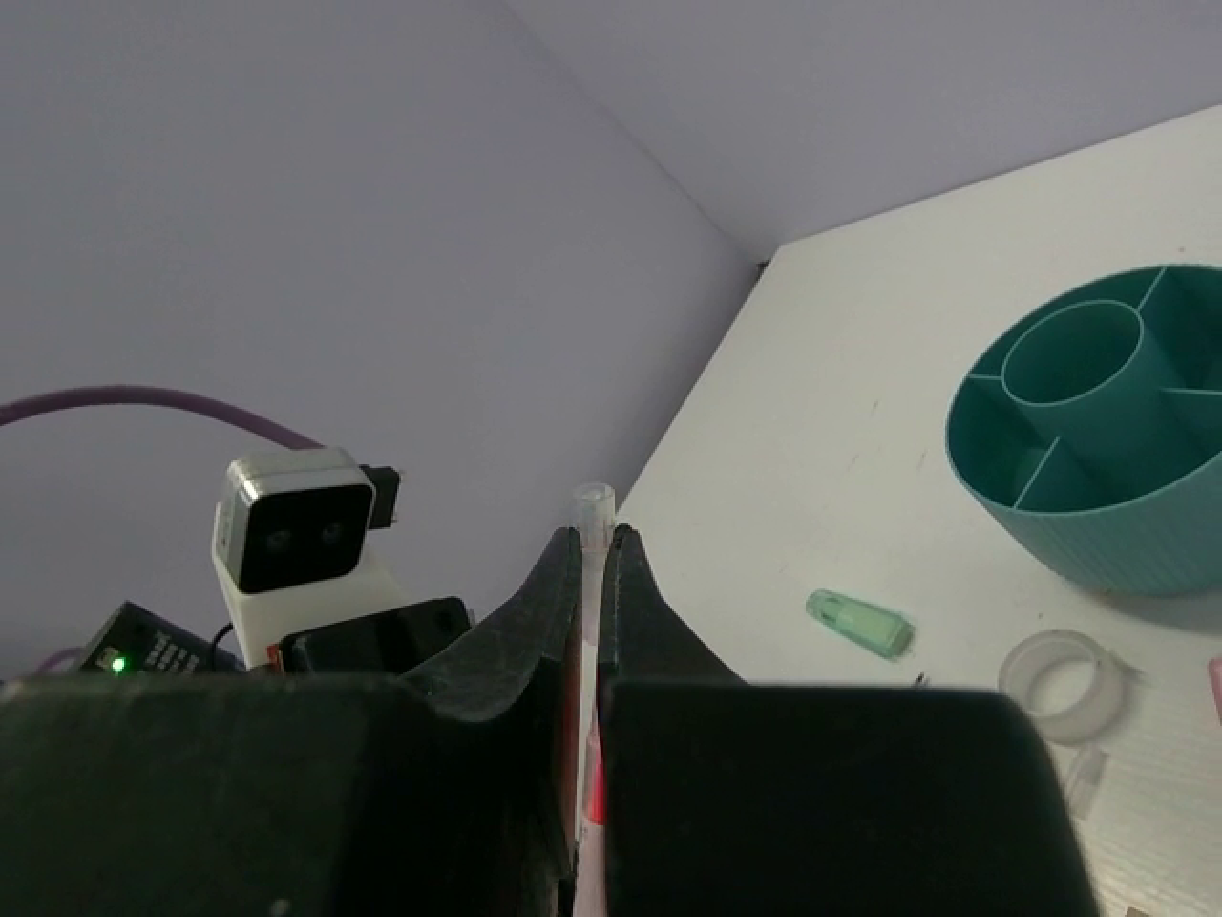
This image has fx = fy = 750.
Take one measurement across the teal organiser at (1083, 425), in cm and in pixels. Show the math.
Physical size ≈ 15.6 cm
Edge pixels: (1084, 287), (1084, 585)
Size in pixels = 585 - 287 = 298 px
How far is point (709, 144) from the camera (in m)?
0.851
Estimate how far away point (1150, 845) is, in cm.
30.8
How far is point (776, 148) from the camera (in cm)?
80.1
